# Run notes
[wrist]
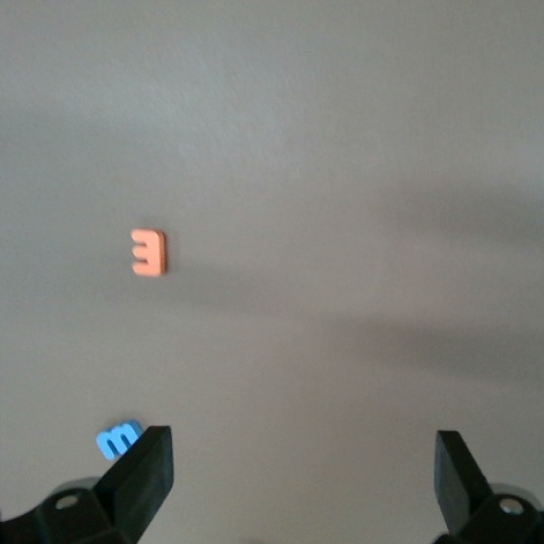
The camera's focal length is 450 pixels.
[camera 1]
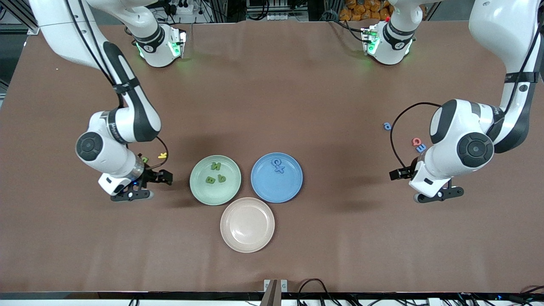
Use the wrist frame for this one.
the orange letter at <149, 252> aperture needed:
24 millimetres
